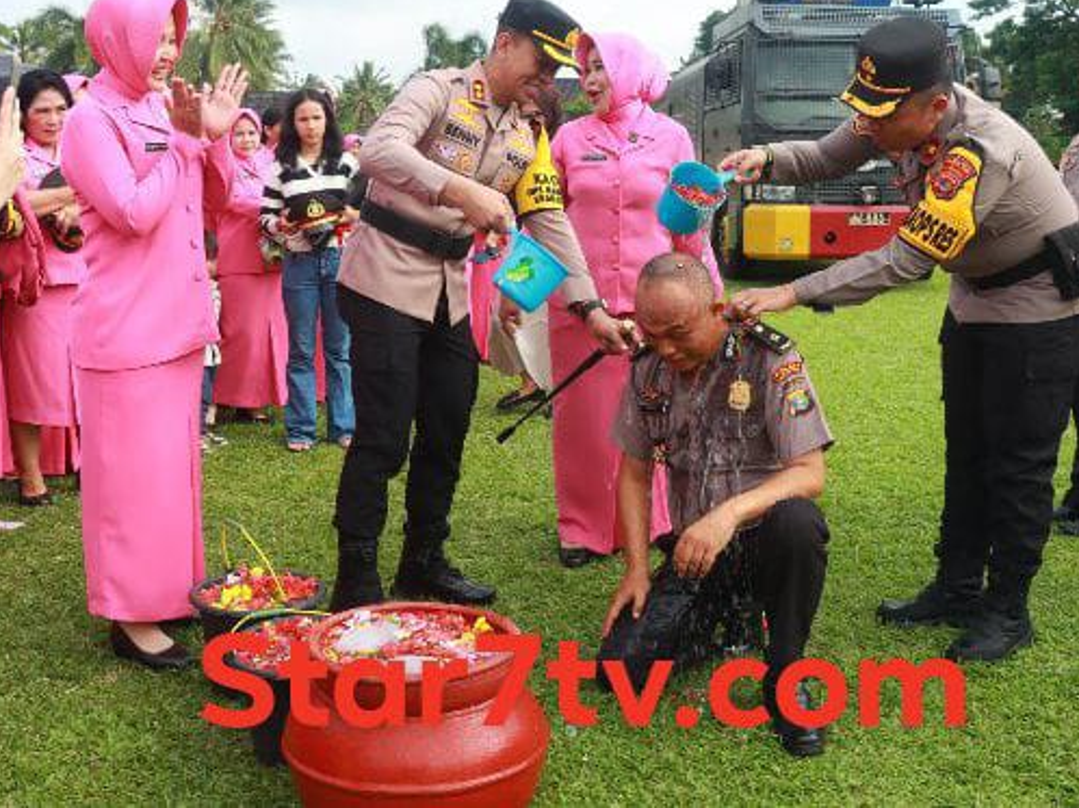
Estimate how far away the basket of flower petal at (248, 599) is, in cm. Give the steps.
Edges: (195, 614), (319, 580)
Actual size ≈ 36.3 cm
Size in the image = √((319 - 195)² + (614 - 580)²) = 129 px
Focal length ≈ 1180 px
Depth = focal length · actual size / size in the image = 1180 · 36.3 / 129 = 332.0 cm
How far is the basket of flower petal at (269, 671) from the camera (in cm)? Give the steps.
Edges: (304, 609), (264, 765)
Actual size ≈ 40.3 cm
Size in the image = √((304 - 264)² + (765 - 609)²) = 161 px
Depth = focal length · actual size / size in the image = 1180 · 40.3 / 161 = 295.4 cm
